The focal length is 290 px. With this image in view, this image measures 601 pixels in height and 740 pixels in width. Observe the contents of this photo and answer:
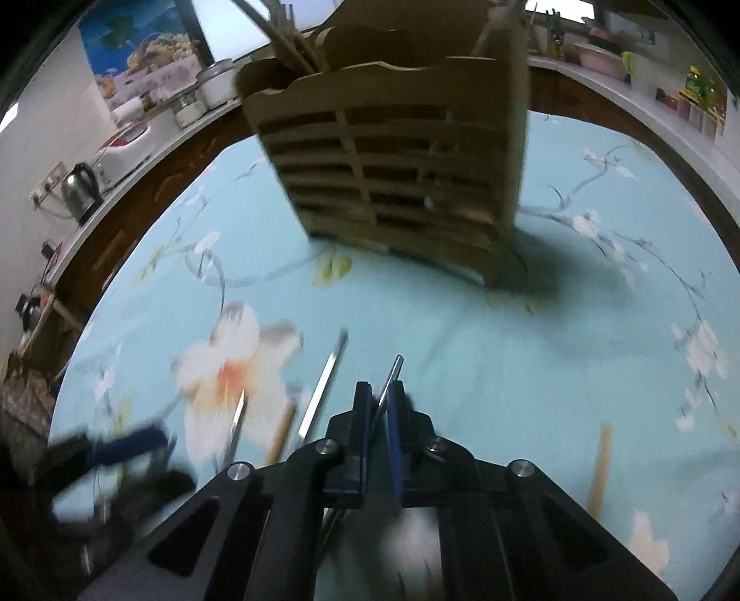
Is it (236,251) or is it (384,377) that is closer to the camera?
(384,377)

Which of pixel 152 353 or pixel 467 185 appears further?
pixel 152 353

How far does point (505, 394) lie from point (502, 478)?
0.054m

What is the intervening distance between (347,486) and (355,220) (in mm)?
146

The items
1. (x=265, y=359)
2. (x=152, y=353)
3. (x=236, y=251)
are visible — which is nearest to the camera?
(x=265, y=359)

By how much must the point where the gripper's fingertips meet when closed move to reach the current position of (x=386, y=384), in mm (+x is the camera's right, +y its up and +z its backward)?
(4, 5, -1)

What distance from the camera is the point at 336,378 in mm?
138

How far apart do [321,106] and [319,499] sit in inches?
5.97

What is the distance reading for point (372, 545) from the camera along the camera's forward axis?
3.56 inches

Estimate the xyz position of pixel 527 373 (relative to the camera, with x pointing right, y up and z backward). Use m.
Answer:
(0.071, -0.026, -0.119)

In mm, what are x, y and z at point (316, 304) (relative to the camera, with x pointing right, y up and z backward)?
(-36, 8, -168)

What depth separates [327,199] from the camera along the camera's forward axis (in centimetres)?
16.3

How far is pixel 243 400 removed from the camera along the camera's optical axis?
0.141 meters

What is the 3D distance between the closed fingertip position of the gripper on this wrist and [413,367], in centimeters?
2.2

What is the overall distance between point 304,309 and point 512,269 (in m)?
0.126

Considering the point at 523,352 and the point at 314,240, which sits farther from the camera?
the point at 314,240

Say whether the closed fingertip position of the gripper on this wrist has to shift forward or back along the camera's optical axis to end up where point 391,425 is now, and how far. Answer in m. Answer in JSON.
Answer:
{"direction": "back", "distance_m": 0.033}

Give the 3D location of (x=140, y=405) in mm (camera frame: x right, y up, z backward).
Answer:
(-176, -66, -151)

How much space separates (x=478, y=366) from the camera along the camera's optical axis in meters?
0.127

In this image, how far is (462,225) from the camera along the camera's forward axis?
0.428 feet

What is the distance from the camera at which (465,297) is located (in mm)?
149

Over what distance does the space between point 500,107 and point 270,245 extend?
191 millimetres

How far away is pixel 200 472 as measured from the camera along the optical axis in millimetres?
119

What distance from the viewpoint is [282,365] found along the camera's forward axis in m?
0.148

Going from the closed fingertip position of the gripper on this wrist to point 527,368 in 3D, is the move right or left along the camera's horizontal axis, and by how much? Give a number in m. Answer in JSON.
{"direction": "right", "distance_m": 0.071}

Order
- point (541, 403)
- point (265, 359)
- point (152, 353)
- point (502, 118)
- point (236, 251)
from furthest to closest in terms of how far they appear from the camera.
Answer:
1. point (236, 251)
2. point (152, 353)
3. point (265, 359)
4. point (541, 403)
5. point (502, 118)
